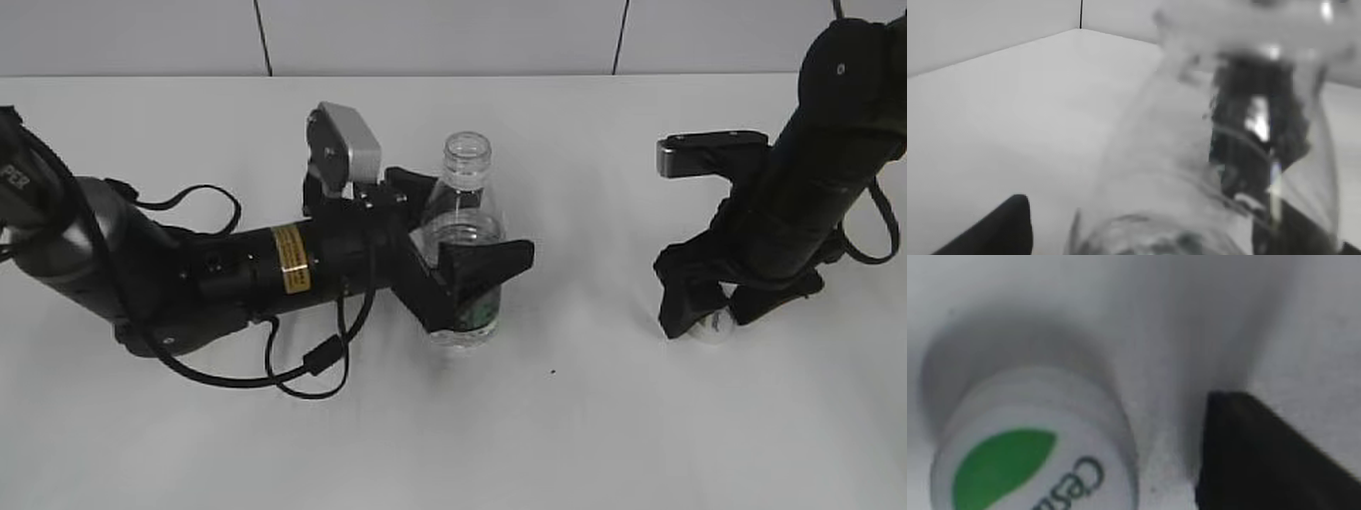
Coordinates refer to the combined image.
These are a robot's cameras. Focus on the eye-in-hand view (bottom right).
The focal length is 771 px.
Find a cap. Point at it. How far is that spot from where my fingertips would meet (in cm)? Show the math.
Where the fingertips would meet: at (1016, 459), depth ≈ 12.1 cm
Cap: at (1034, 498), depth ≈ 10.7 cm
Ahead = object depth - fingertip depth = 10.7 - 12.1 = -1.4 cm
Right of the fingertips ≈ 0.3 cm
Down from the fingertips ≈ 0.2 cm
Total distance = sqrt(ahead^2 + right^2 + down^2) = sqrt((-1.4)^2 + 0.3^2 + 0.2^2) = 1.4 cm
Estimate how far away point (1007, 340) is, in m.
0.11
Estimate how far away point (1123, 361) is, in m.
0.11
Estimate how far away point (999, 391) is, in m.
0.11
